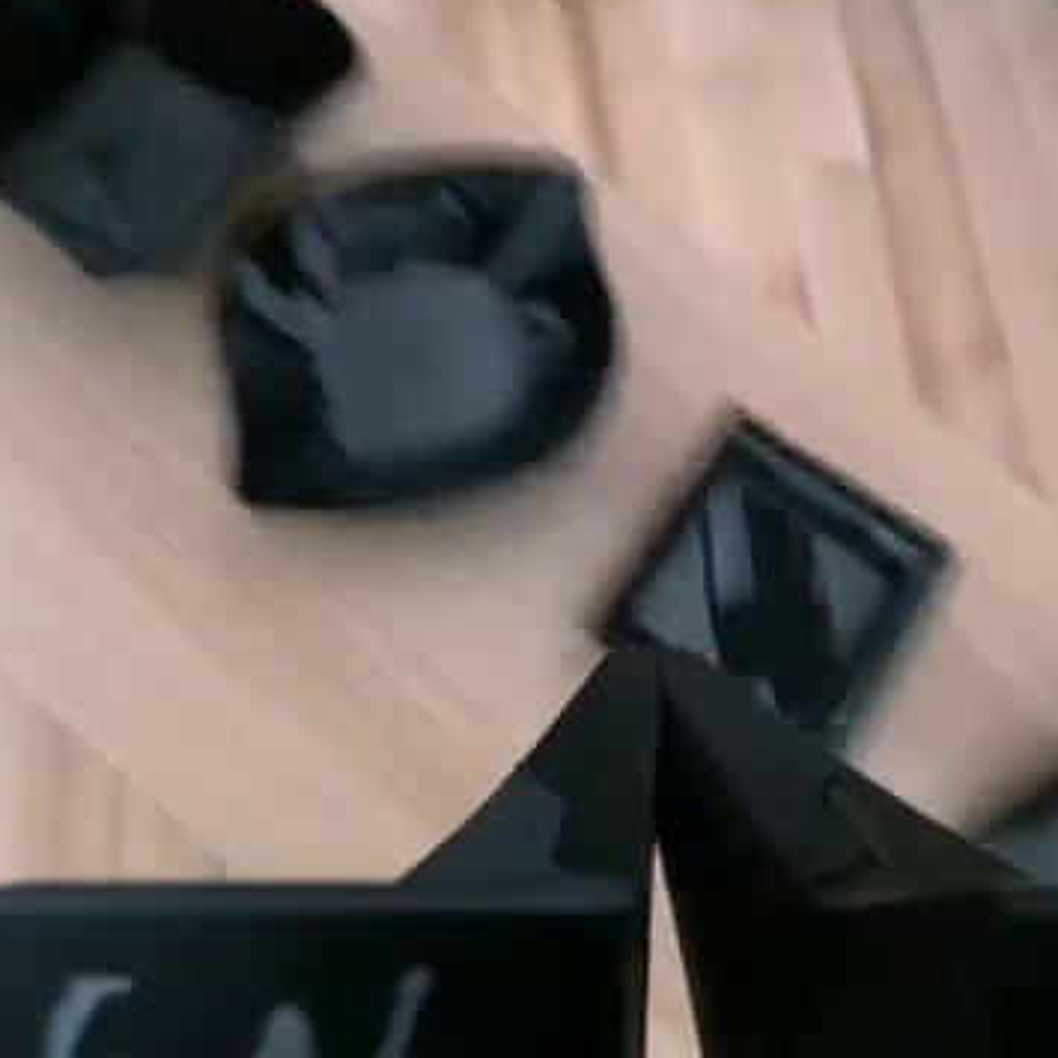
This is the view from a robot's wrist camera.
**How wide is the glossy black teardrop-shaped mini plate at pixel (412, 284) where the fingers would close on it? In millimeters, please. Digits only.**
89

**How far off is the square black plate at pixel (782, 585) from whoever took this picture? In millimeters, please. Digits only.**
221

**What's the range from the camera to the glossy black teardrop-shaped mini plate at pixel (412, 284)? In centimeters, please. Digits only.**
22.1

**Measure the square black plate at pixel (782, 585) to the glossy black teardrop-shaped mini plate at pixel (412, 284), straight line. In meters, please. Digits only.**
0.109

